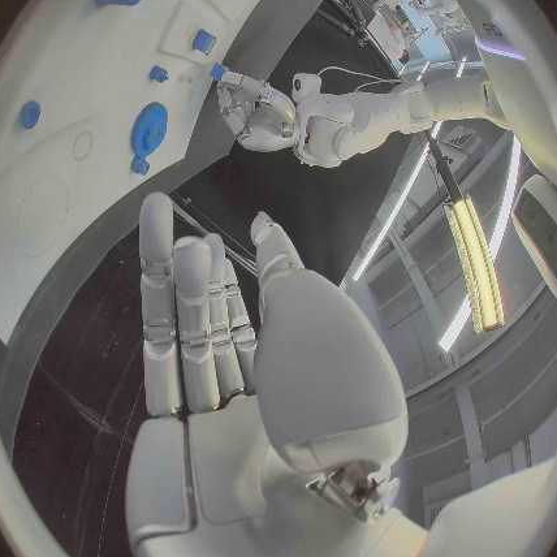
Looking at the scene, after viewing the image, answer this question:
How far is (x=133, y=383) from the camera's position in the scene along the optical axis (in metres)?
0.503

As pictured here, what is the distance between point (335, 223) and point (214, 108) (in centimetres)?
96.0

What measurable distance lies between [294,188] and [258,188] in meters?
0.233

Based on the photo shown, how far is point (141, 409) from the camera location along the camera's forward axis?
1.663 ft

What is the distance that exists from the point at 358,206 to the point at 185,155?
1.041 m

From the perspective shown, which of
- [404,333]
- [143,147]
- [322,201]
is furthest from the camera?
[404,333]

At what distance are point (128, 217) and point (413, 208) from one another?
11.949ft

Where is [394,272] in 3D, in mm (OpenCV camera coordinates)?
(1931, -94, 2535)

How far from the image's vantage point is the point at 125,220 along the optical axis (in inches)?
8.73

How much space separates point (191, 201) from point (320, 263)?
100.9 centimetres

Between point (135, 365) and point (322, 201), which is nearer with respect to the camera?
point (135, 365)

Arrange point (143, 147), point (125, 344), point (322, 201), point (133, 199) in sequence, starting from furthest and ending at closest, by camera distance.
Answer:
point (322, 201) > point (125, 344) > point (133, 199) > point (143, 147)

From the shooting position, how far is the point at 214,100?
0.970 feet

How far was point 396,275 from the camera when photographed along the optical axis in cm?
250.6

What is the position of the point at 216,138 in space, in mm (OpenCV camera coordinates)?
(-194, -356, 471)

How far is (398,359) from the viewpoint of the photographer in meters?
2.071

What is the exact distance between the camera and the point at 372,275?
114.93 inches

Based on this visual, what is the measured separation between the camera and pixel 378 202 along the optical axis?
102.5 centimetres

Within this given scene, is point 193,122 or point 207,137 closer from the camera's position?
point 193,122

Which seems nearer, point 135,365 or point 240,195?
point 135,365

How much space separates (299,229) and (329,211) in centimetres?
22.4

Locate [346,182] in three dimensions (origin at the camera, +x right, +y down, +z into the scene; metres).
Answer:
(0.425, -0.482, 0.991)

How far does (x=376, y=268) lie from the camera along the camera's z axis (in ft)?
9.335
